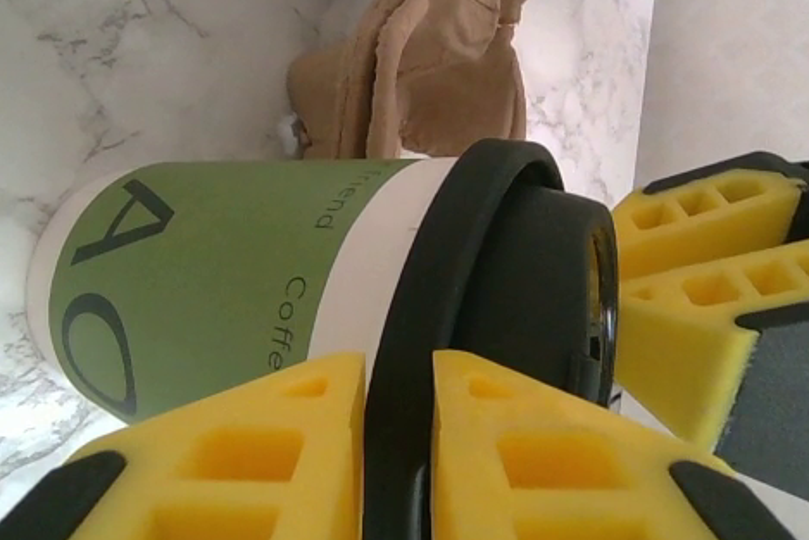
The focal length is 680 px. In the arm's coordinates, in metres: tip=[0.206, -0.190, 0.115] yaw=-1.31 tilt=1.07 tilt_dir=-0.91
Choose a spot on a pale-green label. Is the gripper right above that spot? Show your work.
Pale-green label: pixel (192, 270)
Where the gripper would land: (236, 339)
Error right in the picture ≈ 0.008 m (measured parallel to the ground, though from here the point appears left of the landing spot)
Error up in the picture ≈ 0.006 m
Picture right, in the arm's axes = (cos(yaw), sin(yaw)) = (cos(-1.31), sin(-1.31)) = (0.258, -0.966)
Picture up, in the arm's axes = (-sin(yaw), cos(yaw)) = (0.966, 0.258)
Move = error right × picture right + error up × picture up = 0.008 × (0.258, -0.966) + 0.006 × (0.966, 0.258) = (0.008, -0.006) m
Goal = tip + move = (0.206, -0.190) + (0.008, -0.006) = (0.214, -0.196) m
Distance to move = √(0.008² + (-0.006)²) = 0.010 m
Lined up (within 0.02 m)? 0.010 < 0.02, so yes
